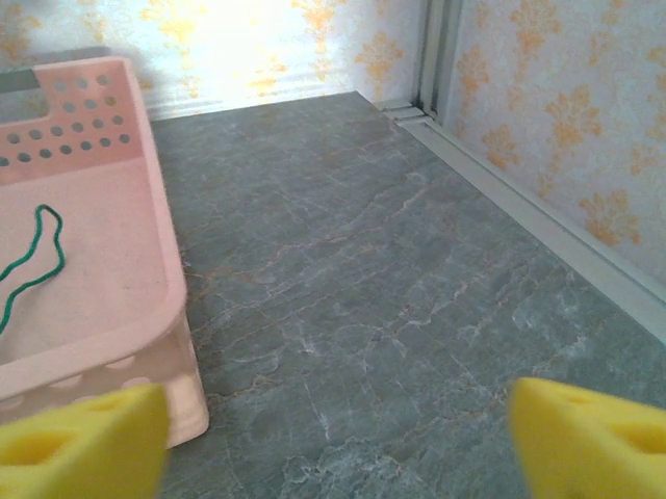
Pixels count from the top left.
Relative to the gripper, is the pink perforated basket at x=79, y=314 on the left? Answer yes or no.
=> yes
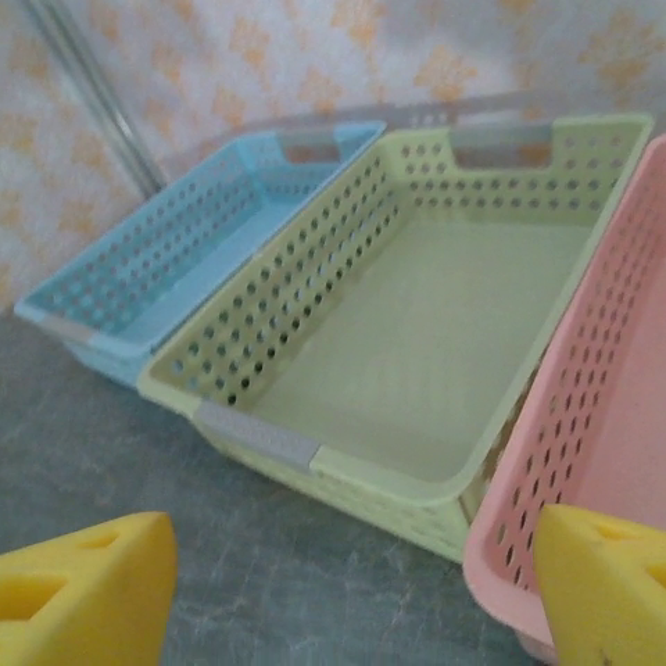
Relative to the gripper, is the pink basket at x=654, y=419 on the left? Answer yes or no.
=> no
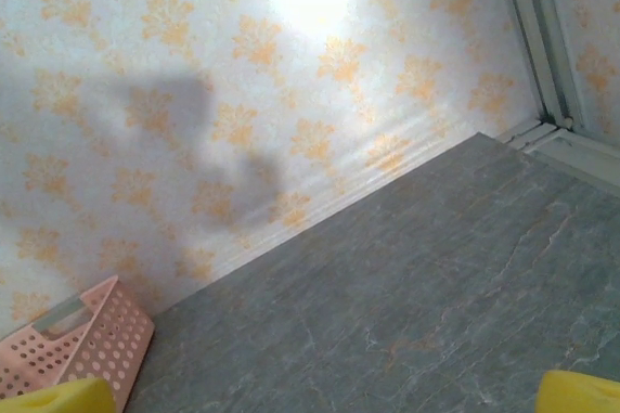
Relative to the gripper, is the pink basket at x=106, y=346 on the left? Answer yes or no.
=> yes
